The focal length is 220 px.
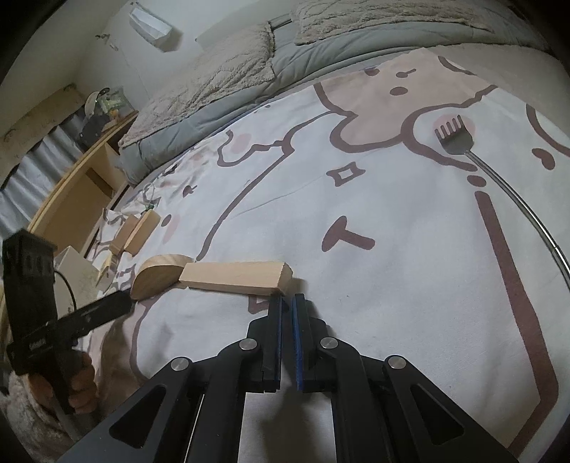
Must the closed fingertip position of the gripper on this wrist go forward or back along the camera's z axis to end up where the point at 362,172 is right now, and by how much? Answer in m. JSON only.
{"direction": "forward", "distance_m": 0.020}

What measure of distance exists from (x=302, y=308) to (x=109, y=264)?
16.20 inches

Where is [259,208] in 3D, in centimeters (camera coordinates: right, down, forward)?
(-2.3, -3.1, 18.5)

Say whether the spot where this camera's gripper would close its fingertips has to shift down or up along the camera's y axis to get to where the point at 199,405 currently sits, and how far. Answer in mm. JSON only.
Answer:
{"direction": "down", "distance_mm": 18}

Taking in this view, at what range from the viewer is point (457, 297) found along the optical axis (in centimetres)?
7.2

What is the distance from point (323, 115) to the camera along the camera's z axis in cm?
24.1

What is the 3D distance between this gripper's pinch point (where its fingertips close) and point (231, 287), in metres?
0.038

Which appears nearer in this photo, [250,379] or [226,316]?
[250,379]

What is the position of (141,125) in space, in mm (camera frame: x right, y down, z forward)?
(-578, -477, 637)

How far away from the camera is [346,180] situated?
15.2 cm

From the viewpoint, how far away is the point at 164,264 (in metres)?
0.168

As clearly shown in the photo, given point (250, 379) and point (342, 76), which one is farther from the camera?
point (342, 76)

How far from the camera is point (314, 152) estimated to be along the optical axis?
0.198 meters

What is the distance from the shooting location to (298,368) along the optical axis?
0.070 meters

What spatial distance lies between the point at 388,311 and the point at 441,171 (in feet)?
0.319

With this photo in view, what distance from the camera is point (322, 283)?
114 mm

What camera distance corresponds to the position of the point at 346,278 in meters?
0.108

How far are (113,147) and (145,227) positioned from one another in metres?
0.976

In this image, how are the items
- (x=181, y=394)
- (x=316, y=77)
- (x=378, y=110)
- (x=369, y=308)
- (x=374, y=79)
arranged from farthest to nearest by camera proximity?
(x=316, y=77) → (x=374, y=79) → (x=378, y=110) → (x=369, y=308) → (x=181, y=394)

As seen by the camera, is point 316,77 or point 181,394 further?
point 316,77

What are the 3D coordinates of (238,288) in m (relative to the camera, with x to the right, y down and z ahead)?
(-0.030, 0.027, 0.133)

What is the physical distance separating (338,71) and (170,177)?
49.8 cm

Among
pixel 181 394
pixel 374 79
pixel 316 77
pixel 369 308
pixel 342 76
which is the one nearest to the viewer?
pixel 181 394

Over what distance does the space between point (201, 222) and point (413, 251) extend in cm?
20.5

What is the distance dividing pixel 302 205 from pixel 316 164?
2.00 inches

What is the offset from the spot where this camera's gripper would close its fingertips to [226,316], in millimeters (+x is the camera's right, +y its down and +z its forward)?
(-39, 8, 2)

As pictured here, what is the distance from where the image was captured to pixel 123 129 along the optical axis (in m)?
0.883
